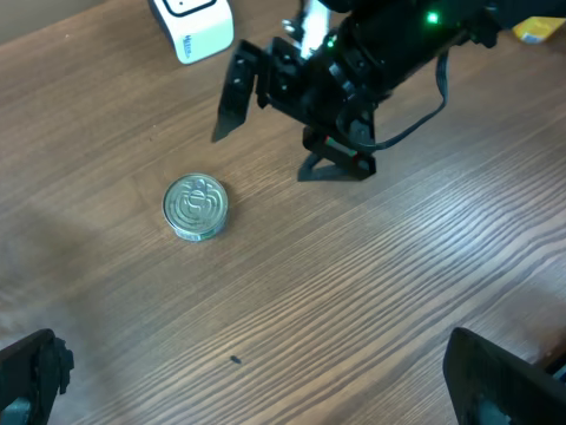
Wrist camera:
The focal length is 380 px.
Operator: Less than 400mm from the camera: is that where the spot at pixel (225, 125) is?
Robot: Yes
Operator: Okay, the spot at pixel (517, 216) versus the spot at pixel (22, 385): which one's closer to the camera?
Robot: The spot at pixel (22, 385)
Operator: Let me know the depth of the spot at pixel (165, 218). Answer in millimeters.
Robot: 428mm
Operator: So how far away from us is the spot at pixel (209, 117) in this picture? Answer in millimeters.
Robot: 512mm
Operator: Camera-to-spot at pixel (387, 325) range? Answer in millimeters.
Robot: 450mm
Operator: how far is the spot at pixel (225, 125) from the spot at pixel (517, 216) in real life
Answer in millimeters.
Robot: 419mm
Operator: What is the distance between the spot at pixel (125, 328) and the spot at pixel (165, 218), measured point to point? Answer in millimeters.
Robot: 130mm
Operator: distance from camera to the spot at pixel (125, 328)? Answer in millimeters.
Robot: 412mm
